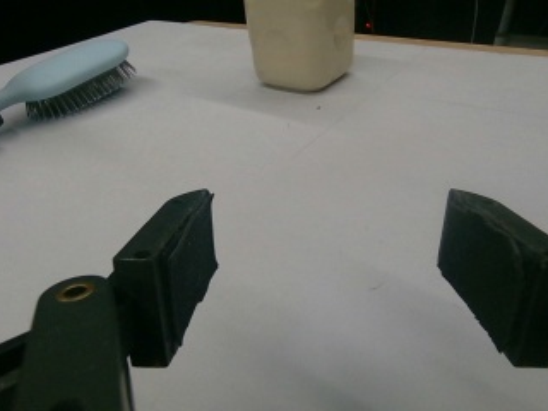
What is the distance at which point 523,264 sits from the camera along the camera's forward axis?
6.8cm

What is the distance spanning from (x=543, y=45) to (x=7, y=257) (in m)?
1.76

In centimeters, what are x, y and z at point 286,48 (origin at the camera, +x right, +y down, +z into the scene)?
(1.2, -13.6, 32.3)

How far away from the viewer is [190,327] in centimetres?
15.9

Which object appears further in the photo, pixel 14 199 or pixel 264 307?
pixel 14 199

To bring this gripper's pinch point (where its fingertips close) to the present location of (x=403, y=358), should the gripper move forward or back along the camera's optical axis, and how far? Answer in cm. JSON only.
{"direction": "forward", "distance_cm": 2.6}

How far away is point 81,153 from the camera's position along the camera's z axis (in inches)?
11.74

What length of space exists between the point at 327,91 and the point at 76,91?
24.2cm

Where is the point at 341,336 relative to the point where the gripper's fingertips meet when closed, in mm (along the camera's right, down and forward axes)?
(11, 46, 37)

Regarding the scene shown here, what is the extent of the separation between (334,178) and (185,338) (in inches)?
5.11

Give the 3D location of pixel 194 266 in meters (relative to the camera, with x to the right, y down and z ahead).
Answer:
(-0.018, 0.014, 0.086)

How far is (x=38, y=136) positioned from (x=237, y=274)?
0.26m

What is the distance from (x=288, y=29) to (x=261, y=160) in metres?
0.13

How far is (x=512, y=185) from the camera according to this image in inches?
8.28

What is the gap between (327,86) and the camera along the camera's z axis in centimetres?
35.6

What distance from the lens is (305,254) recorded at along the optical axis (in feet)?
0.61

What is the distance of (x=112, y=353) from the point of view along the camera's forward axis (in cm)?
5.4

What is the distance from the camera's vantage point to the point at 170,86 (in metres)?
0.40

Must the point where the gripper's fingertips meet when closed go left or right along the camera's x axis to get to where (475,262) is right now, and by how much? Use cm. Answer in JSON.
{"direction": "right", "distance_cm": 3.1}

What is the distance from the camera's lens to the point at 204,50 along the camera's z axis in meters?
0.50

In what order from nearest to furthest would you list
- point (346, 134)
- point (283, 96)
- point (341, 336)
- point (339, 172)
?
1. point (341, 336)
2. point (339, 172)
3. point (346, 134)
4. point (283, 96)

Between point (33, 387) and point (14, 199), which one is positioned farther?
point (14, 199)

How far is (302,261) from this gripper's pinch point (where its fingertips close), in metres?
0.07

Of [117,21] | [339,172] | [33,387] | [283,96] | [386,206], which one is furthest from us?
[117,21]

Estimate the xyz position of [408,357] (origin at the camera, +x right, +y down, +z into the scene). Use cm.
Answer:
(5.1, 5.8, 13.8)

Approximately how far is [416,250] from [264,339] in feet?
0.28

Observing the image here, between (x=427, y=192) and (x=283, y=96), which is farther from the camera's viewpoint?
(x=283, y=96)
